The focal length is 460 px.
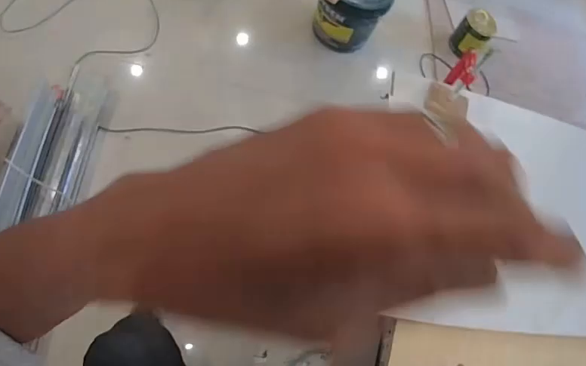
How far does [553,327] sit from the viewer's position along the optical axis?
0.765m

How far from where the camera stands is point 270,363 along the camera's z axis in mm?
1415

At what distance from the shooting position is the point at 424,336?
28.96 inches

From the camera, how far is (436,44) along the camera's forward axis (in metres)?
1.986

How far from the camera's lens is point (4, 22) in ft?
4.957

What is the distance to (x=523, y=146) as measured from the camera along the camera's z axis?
798mm
